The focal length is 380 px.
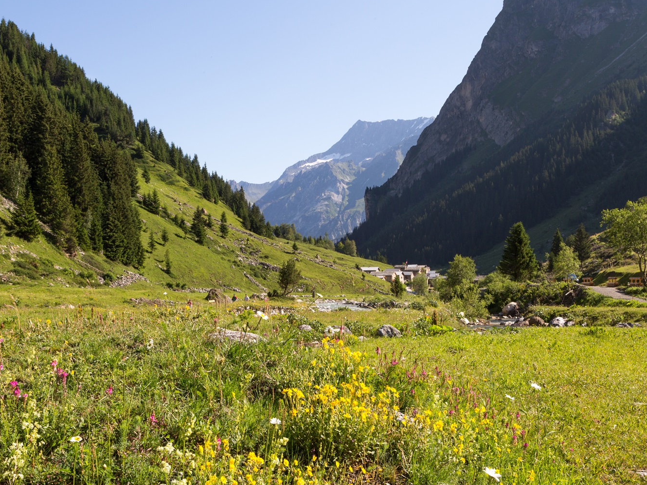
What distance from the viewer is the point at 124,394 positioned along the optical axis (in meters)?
4.85

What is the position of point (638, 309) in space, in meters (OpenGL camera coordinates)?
(21.48, -4.59, -25.64)

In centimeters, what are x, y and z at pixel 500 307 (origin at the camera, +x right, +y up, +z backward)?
(2121, -788, -4497)

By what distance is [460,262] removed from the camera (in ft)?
214

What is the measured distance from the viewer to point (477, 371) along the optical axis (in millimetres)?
10436

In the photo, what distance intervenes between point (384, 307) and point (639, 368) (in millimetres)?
31911

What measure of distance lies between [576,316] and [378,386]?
27678mm

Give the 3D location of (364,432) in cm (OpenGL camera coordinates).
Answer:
(50, -235, -456)

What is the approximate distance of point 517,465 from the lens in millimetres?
4741

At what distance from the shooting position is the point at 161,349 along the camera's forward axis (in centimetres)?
702

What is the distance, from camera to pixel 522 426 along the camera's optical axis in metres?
6.52

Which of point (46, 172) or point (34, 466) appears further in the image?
point (46, 172)

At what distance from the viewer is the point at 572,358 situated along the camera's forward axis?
505 inches

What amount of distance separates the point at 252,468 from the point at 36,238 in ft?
170

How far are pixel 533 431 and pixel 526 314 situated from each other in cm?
3476

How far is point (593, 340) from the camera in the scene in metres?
16.1

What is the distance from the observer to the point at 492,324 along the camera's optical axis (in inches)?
1280

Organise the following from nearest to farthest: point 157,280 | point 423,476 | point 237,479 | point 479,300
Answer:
point 237,479 < point 423,476 < point 479,300 < point 157,280

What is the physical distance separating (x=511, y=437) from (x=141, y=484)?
4937 mm

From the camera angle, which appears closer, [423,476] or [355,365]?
[423,476]

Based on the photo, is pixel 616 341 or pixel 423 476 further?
pixel 616 341

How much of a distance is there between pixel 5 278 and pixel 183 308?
113 feet

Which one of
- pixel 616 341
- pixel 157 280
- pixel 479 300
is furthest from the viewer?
pixel 157 280
